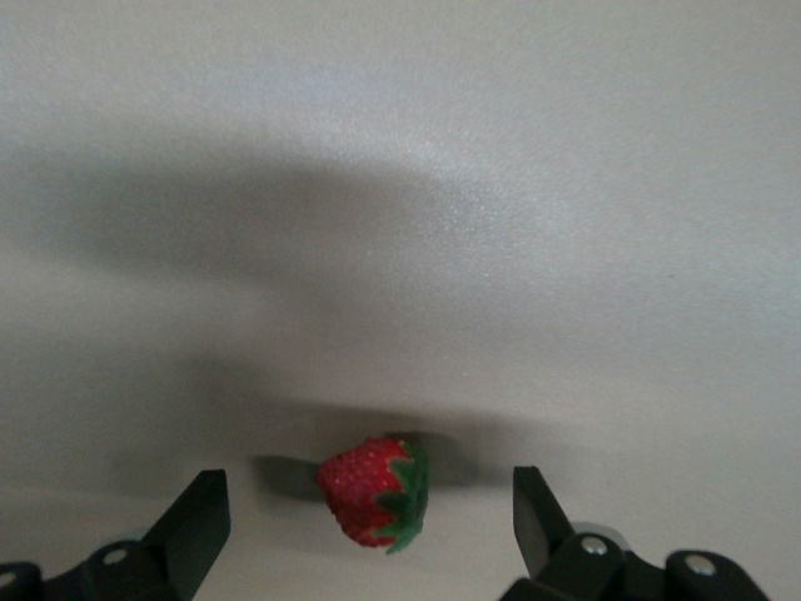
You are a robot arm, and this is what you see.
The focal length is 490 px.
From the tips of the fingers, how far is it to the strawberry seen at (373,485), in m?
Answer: Around 0.023 m to the strawberry seen at (373,485).
